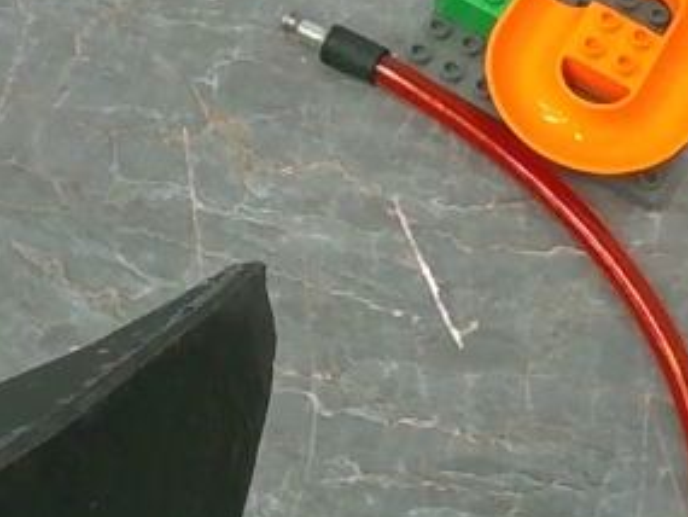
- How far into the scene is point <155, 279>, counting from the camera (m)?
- 0.419 metres
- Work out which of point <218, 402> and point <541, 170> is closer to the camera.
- point <218, 402>
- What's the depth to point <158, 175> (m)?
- 0.436 metres
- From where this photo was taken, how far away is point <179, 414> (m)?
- 0.121 metres
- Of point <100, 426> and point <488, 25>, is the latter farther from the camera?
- yes
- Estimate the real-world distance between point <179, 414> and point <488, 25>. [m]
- 0.349 metres
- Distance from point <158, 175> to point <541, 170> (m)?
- 0.152 metres
